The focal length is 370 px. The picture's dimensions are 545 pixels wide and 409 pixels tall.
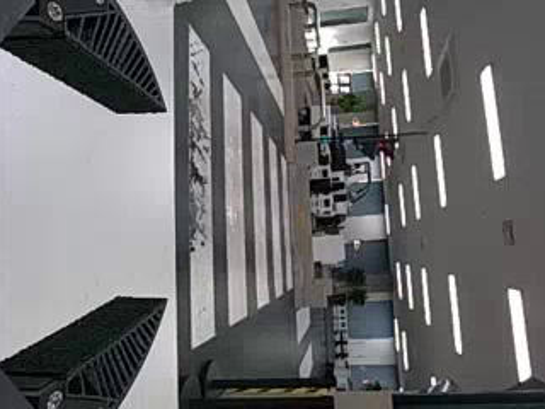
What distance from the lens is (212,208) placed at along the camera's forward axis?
292.3 cm

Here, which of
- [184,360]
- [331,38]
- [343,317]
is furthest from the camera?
[343,317]

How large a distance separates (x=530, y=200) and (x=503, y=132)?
0.872 metres

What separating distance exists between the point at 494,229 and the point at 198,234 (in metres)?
3.363

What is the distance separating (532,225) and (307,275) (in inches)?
177.61

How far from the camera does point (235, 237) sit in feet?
11.352

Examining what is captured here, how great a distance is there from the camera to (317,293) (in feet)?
22.065

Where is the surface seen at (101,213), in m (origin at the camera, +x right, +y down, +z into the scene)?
(-0.208, 0.011, 0.465)

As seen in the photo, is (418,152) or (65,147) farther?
(418,152)

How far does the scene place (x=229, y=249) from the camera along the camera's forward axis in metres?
3.256

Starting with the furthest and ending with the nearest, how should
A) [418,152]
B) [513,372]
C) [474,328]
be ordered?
[418,152], [474,328], [513,372]

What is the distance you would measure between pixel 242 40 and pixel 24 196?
4.252 meters

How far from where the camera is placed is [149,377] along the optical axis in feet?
1.748

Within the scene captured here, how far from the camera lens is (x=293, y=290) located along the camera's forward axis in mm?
6462

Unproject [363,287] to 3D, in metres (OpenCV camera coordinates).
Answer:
(3.196, 2.891, 12.770)

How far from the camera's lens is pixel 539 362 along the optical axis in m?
3.210

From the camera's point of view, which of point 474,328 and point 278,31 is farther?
point 278,31

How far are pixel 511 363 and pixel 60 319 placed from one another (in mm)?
4695

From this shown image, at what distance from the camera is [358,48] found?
11148 millimetres

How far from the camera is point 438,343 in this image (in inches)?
279.01

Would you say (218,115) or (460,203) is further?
(460,203)

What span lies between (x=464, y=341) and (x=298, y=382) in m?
4.158

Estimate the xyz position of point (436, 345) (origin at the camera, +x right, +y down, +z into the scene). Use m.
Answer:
(3.350, 2.868, 7.309)
